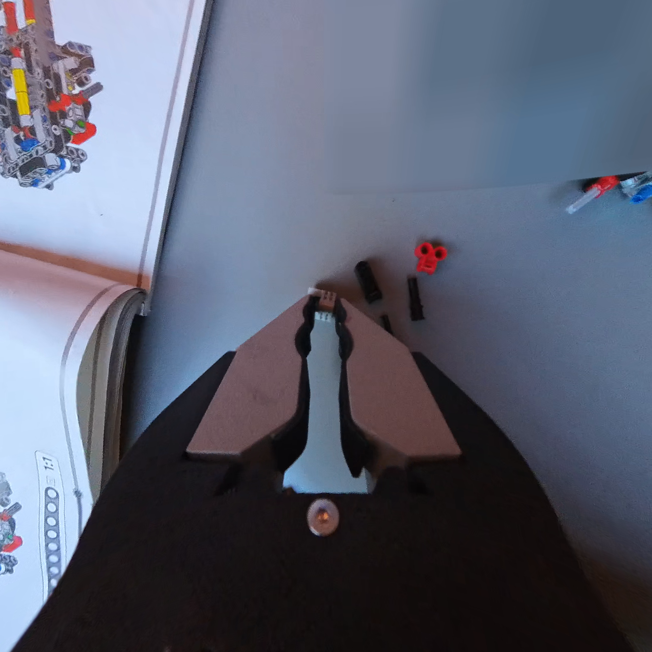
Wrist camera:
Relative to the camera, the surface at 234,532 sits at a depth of 4.8 cm.
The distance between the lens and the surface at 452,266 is 15.6 cm.
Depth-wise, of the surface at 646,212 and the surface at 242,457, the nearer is the surface at 242,457.
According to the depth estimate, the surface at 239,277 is 15.3 cm from the camera.
